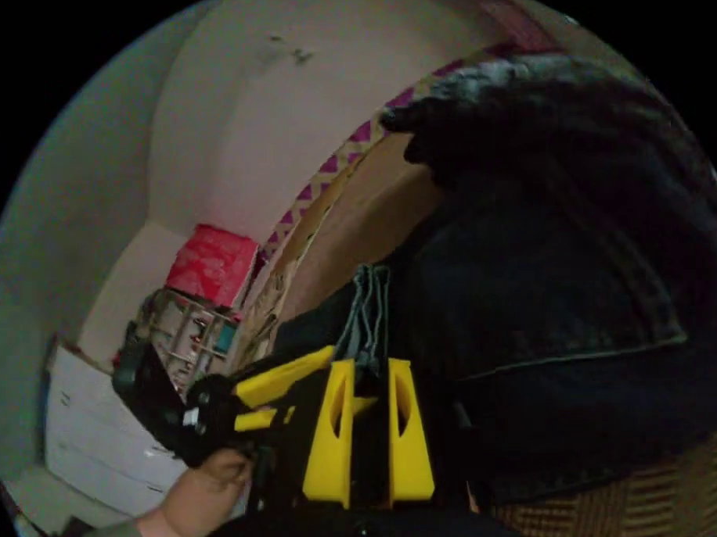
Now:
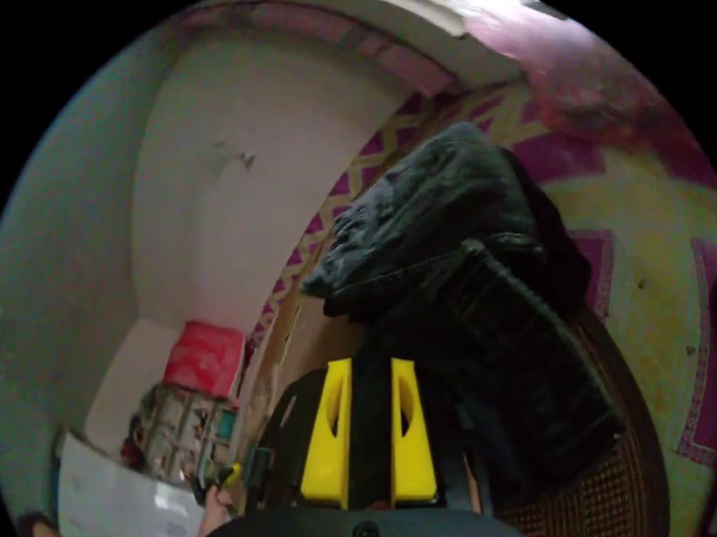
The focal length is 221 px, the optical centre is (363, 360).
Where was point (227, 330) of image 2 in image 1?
[240, 237]
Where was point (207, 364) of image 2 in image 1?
[213, 271]
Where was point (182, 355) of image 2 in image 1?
[188, 259]
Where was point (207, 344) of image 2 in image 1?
[217, 250]
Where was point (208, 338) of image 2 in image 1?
[218, 243]
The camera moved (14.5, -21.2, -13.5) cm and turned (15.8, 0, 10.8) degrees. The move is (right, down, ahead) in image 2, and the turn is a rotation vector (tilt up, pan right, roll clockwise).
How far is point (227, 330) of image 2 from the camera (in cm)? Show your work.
Same point in image 1: (240, 237)
Lens distortion: too large to triangulate
Depth by eye ≈ 397.0 cm
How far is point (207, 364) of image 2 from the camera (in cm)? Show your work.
Same point in image 1: (213, 271)
Lens distortion: too large to triangulate
Depth by eye ≈ 365.6 cm
